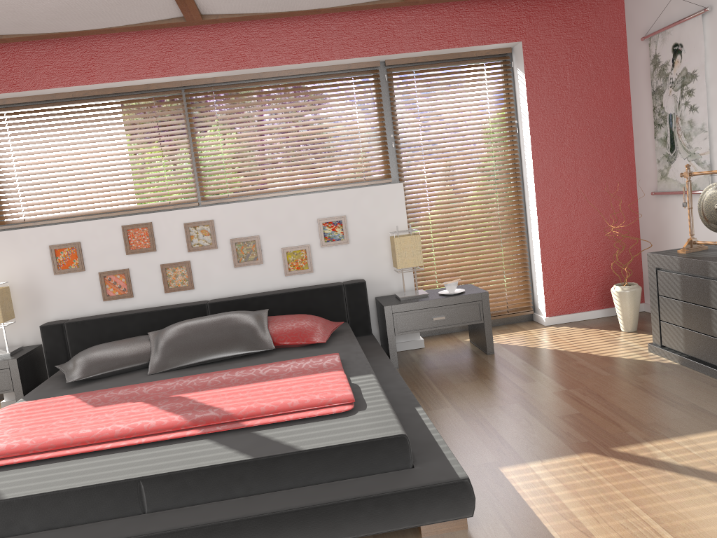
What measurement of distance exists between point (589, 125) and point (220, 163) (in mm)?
2728

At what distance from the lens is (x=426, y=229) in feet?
15.5

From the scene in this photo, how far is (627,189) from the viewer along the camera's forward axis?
4.69m

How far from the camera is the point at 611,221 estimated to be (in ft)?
15.4

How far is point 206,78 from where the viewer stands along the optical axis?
14.4 feet

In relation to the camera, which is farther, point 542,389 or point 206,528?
point 542,389

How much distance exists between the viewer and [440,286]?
4777mm

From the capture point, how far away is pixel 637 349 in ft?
12.6

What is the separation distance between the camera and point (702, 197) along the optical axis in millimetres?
3425

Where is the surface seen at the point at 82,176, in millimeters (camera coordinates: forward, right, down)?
(4454, -1976, -665)

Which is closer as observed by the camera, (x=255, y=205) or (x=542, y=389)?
(x=542, y=389)

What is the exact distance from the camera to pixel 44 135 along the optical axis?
171 inches

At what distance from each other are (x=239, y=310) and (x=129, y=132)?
1517mm

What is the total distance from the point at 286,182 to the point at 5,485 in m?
2.88

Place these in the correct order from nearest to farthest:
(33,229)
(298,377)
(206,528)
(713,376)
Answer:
(206,528) < (298,377) < (713,376) < (33,229)

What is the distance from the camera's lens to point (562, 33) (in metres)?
4.51

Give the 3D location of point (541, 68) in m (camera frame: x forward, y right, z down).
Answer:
(4.52, 1.33, -1.46)

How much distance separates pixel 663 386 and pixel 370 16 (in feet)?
9.91

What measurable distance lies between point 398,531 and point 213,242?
104 inches

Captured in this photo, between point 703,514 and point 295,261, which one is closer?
point 703,514

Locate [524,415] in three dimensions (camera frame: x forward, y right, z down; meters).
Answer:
(3.02, 0.81, 0.71)

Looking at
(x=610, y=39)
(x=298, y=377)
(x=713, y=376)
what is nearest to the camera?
(x=298, y=377)

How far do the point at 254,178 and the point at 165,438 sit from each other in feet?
8.30
